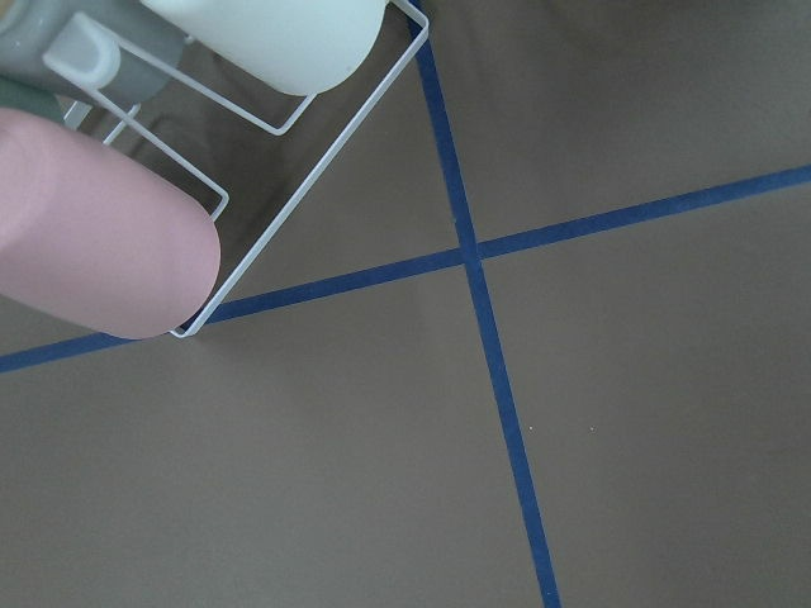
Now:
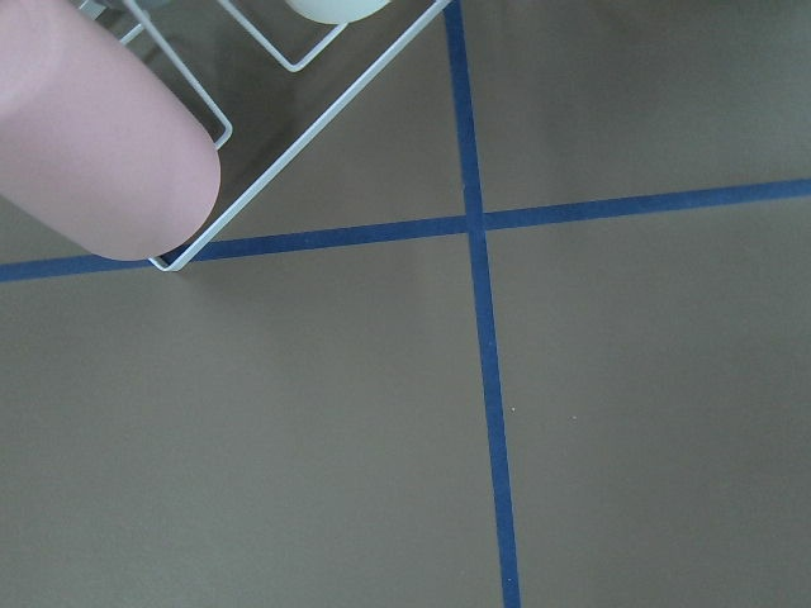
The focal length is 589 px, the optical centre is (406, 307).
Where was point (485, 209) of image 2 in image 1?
[478, 239]
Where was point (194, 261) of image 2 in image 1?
[207, 324]
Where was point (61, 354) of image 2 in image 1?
[96, 425]
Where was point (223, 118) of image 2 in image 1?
[218, 188]
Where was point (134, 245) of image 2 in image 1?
[148, 327]
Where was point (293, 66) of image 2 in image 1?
[277, 130]
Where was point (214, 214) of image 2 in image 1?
[220, 280]
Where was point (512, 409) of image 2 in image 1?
[529, 430]
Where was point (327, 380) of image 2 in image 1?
[347, 422]
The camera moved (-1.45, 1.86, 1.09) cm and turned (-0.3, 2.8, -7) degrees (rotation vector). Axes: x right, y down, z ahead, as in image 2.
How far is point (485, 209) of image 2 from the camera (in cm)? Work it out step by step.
Same point in image 1: (478, 239)
Lens distortion: small
Corrected for the turn = (478, 239) rotated by (0.3, -2.8, 7) degrees = (457, 244)
Shift in y = 244 - 209 = 35 px
Pixels from centre = 244 - 307 = -63 px
Depth = (focal length × move down - pixels from centre × move ahead) / shift = (589 × 1.86 - (-63) × 1.09) / 35 = (1095.54 - (-68.67)) / 35 = 1164.21 / 35 = 33.3 cm
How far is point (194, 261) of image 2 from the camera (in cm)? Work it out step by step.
Same point in image 1: (207, 324)
Lens distortion: small
Corrected for the turn = (207, 324) rotated by (0.3, -2.8, 7) degrees = (174, 295)
Shift in y = 295 - 261 = 34 px
Pixels from centre = 295 - 307 = -12 px
Depth = (focal length × move down - pixels from centre × move ahead) / shift = (589 × 1.86 - (-12) × 1.09) / 34 = (1095.54 - (-13.08)) / 34 = 1108.62 / 34 = 32.6 cm
